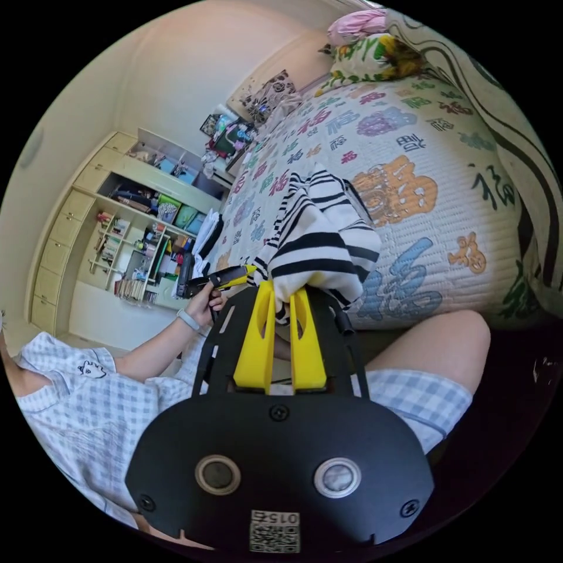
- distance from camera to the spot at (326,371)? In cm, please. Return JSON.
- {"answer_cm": 6.3}
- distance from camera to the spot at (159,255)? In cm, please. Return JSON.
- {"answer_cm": 218.7}
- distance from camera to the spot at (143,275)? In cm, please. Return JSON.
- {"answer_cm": 209.3}
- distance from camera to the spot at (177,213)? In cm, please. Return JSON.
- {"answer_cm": 235.7}
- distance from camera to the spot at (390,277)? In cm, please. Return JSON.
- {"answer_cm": 21.5}
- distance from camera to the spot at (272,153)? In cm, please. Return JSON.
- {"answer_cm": 72.7}
